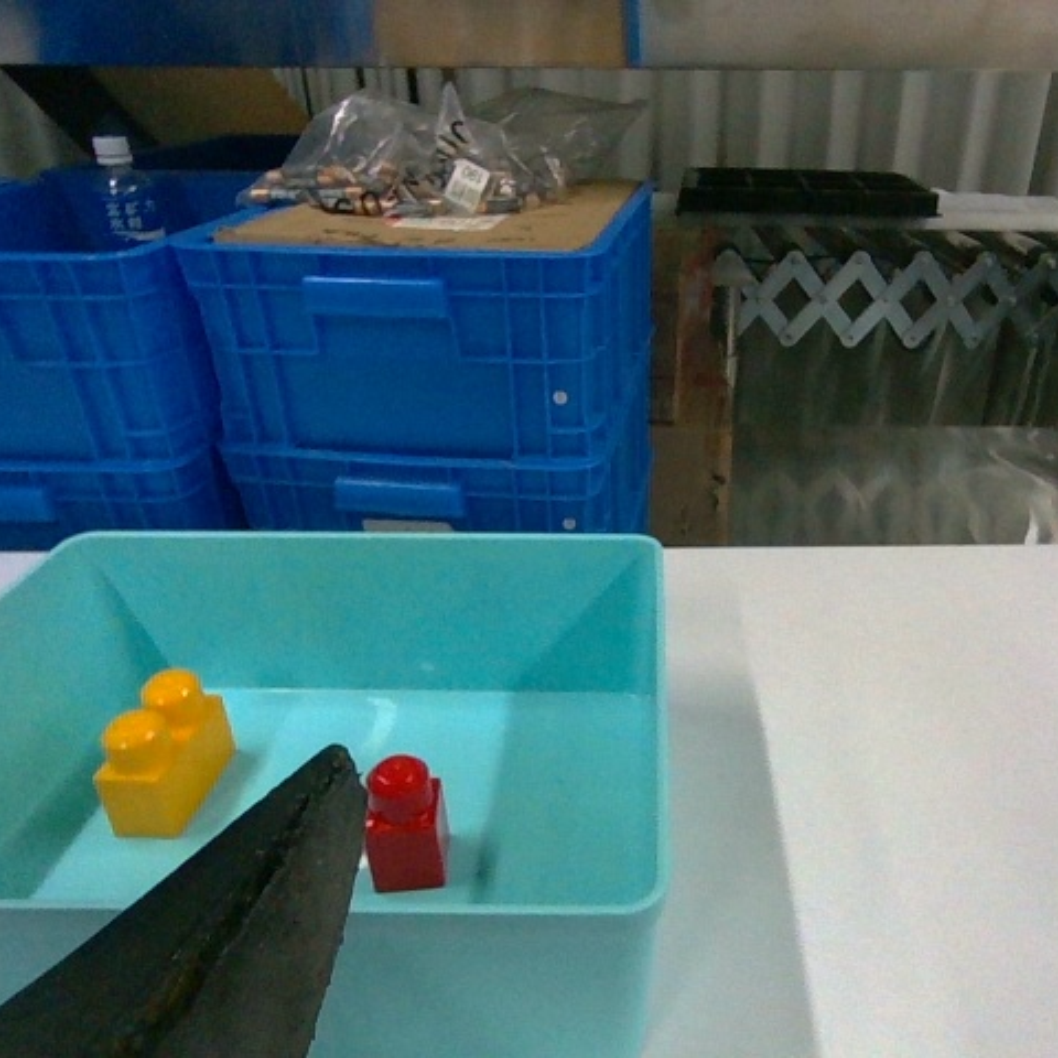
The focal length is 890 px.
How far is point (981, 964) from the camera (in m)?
0.36
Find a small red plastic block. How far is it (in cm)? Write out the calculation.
Pixel: (404, 825)
Endpoints: (405, 757), (405, 889)
Size in the image = 889 - 757 = 132 px
True size ≈ 5.9 cm
Depth = focal length × true size / size in the image = 890 × 5.9 / 132 = 39.8 cm
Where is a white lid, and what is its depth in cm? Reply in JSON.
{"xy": [111, 148], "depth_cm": 88.6}
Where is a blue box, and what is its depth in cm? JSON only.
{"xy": [499, 660], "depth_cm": 49.9}
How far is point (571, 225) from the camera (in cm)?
76.9
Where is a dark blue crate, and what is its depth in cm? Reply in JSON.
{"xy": [468, 353], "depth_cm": 65.3}
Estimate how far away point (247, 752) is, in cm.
46.1
